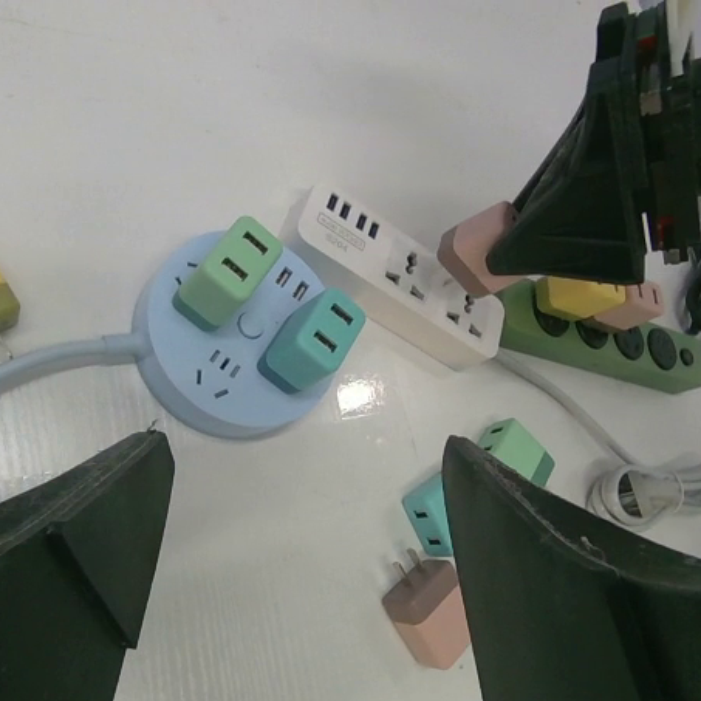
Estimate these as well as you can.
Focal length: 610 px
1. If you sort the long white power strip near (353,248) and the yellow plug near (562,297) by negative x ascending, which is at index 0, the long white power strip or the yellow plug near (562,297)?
the yellow plug
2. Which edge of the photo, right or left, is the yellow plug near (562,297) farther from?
left
